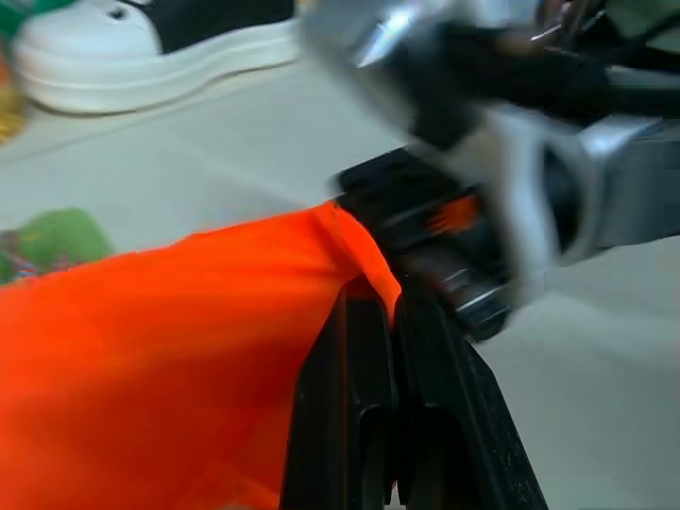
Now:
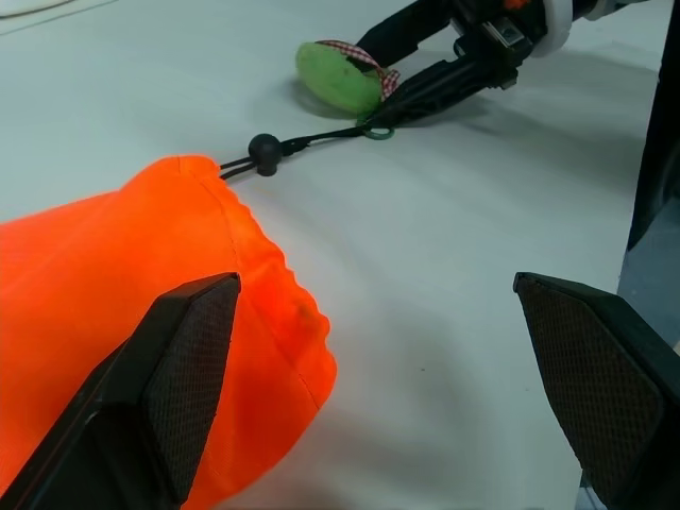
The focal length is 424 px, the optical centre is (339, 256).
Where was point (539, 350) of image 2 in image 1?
on the gripper
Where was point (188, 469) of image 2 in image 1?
on the gripper
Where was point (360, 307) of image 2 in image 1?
hidden
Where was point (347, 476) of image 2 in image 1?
out of view
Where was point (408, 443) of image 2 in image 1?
out of view
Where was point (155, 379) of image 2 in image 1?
on the gripper
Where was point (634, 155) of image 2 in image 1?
out of view
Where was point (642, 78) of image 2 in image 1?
out of view
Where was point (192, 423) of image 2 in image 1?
on the gripper
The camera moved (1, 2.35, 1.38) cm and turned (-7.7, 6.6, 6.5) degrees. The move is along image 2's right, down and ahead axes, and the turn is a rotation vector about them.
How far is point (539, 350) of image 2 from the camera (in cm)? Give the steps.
Same point in image 1: it moves with the camera, so can't triangulate
Depth ≈ 9.4 cm
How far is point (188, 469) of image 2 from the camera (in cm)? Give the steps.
Same point in image 1: it moves with the camera, so can't triangulate
Depth ≈ 7.0 cm
